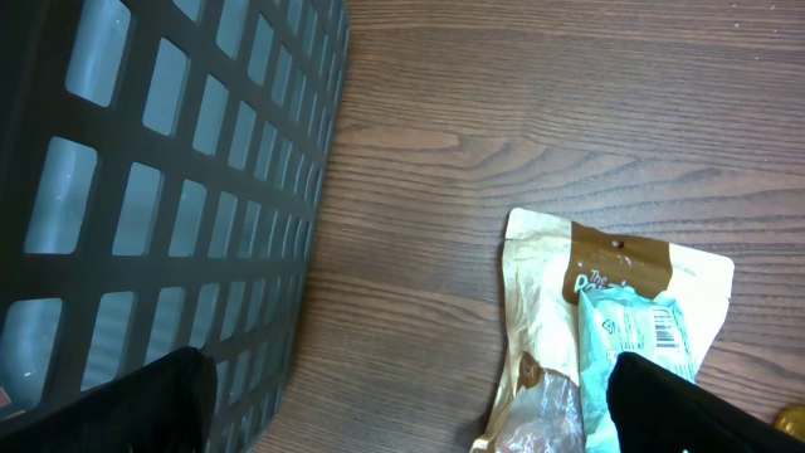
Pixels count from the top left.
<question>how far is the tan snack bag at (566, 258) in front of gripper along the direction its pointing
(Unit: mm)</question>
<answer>165 mm</answer>
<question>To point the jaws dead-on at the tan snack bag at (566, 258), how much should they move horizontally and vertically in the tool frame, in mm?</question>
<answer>right by 109 mm; down by 66 mm</answer>
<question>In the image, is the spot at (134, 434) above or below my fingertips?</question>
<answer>below</answer>
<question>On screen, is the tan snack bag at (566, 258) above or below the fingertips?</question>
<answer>above</answer>
